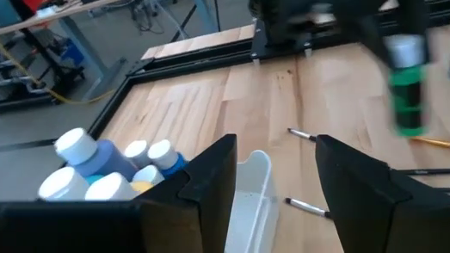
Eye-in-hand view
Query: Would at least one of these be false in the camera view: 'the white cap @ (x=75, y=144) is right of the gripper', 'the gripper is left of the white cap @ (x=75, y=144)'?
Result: Yes
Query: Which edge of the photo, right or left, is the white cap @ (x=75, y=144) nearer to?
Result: Left
